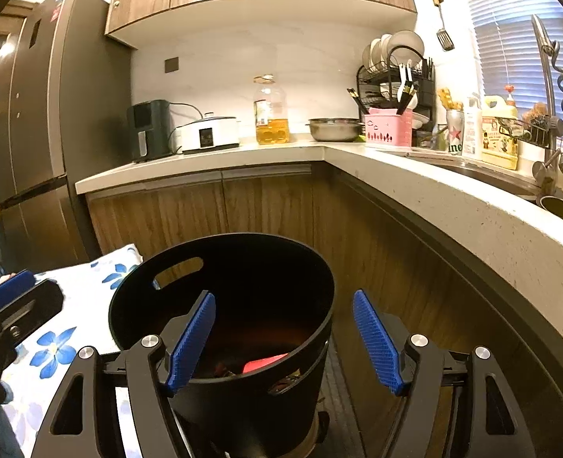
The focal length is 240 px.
(1) Is it the case that pixel 470,325 is closer to the camera than pixel 251,109?
Solution: yes
(2) Estimate the camera's range to pixel 232,431. Report lengths in centimetres.
Solution: 15.3
(3) How far away from the viewer does pixel 465,204 sit? Report lengths in centimetres.
Solution: 16.0
